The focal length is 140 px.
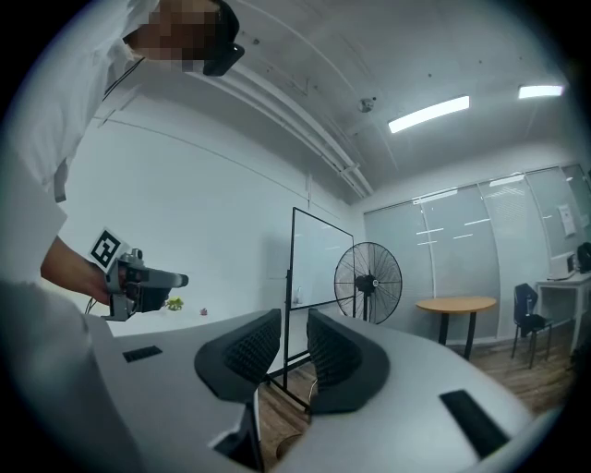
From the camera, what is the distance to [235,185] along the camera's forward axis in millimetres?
1207

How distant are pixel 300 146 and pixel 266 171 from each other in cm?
106.6

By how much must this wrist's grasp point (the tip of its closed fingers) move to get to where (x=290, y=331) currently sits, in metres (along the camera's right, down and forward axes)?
(-0.056, 0.936, 1.237)

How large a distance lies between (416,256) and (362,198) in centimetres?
156.2

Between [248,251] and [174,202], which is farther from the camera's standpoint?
[248,251]

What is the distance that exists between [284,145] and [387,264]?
6.682 ft

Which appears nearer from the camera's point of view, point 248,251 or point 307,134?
point 248,251

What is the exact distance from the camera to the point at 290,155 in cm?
185.4

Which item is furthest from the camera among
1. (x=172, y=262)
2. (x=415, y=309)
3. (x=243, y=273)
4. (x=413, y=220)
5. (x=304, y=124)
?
(x=413, y=220)

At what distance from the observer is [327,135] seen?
143.7 centimetres

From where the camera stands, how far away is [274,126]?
5.715 ft

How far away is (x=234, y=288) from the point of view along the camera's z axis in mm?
1052

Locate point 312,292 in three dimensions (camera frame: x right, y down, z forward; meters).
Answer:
(0.152, 0.488, 1.237)

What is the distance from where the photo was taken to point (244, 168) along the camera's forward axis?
1301mm

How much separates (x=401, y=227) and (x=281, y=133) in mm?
2529

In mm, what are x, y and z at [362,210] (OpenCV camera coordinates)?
(1374, -619, 2680)

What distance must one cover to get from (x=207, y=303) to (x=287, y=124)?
1.938m

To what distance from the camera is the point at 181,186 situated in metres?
0.873

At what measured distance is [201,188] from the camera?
988mm

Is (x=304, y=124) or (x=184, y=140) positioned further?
(x=304, y=124)

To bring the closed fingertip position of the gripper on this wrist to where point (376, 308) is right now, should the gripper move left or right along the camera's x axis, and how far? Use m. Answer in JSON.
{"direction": "right", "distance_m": 0.770}

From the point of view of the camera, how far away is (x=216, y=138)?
1.114 m

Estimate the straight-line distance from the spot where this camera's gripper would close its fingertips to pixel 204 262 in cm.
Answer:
108.0

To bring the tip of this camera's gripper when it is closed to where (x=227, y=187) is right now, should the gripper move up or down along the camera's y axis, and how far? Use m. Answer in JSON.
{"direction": "up", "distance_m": 0.540}

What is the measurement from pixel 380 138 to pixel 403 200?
1.287 metres

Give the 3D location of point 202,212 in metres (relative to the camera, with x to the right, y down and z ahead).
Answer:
(-0.747, -0.216, 0.975)

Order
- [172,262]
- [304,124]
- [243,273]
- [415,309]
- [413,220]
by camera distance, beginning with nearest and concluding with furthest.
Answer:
[172,262], [243,273], [304,124], [415,309], [413,220]
